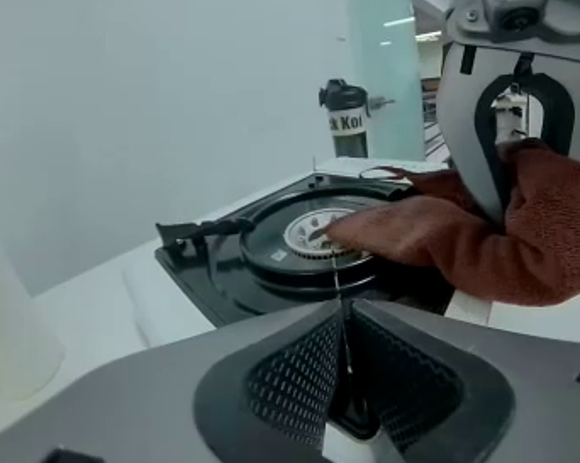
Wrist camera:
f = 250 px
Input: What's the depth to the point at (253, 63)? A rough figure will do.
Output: It's 89cm away.
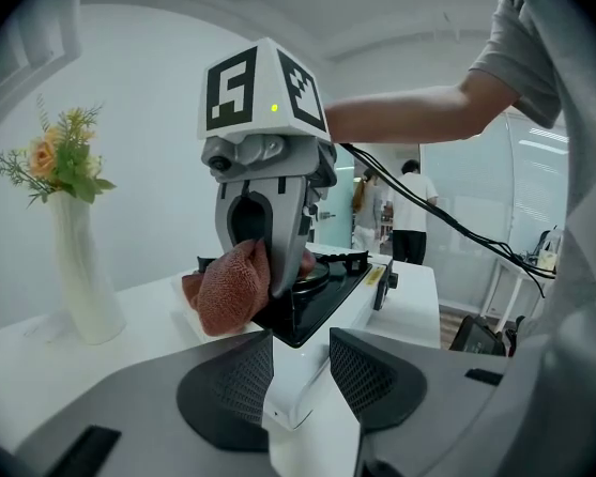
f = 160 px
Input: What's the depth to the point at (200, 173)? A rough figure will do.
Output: It's 79cm away.
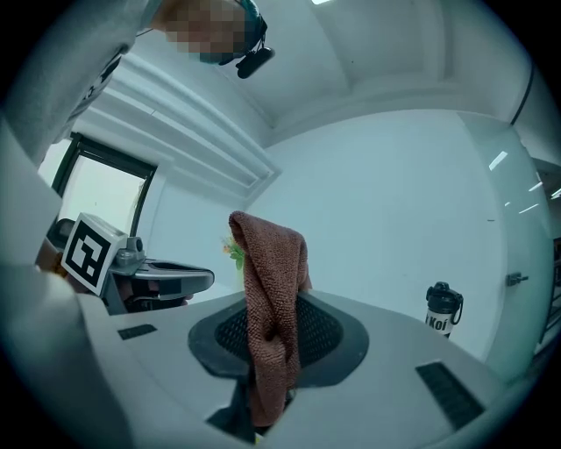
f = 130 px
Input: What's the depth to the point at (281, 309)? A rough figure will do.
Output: It's 7cm away.
